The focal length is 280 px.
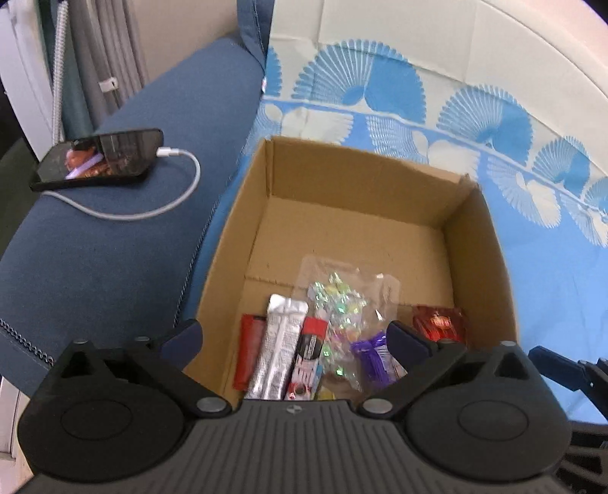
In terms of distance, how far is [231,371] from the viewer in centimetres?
27.0

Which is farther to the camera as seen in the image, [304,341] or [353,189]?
[353,189]

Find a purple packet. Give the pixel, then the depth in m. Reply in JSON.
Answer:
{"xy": [370, 356], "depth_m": 0.257}

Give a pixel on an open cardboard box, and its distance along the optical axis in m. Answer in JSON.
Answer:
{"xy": [483, 250], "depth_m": 0.281}

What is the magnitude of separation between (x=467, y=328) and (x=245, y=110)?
46.9cm

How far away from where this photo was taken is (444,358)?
80 mm

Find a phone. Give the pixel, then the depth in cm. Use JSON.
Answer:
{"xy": [99, 159], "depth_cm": 23.1}

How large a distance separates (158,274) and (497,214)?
57.6 centimetres

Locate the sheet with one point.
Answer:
(551,288)

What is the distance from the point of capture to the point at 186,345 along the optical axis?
11.5cm

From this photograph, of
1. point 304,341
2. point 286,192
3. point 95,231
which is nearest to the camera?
point 95,231

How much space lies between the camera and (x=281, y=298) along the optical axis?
305mm

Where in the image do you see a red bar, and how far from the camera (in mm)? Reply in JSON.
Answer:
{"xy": [248, 349], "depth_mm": 274}

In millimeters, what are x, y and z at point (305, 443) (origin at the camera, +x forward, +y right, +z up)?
(48, 2, -38)

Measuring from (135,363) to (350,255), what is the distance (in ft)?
1.016

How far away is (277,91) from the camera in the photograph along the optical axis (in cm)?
50.0

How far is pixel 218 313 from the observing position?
248mm

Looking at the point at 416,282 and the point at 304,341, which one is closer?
the point at 304,341

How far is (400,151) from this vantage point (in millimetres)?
491

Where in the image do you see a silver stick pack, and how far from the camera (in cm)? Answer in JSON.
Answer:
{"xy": [275, 345], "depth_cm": 27.0}

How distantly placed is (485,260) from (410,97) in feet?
1.253

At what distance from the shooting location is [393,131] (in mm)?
495

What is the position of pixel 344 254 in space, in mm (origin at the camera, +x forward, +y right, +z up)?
(358, 61, -1)
